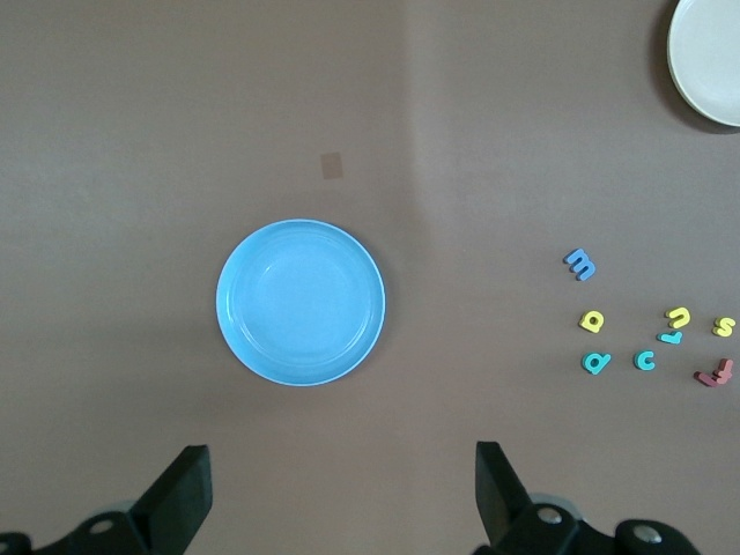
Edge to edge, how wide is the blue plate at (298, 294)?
That'd be about 19.7 cm.
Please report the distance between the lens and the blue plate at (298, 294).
54.4 cm.
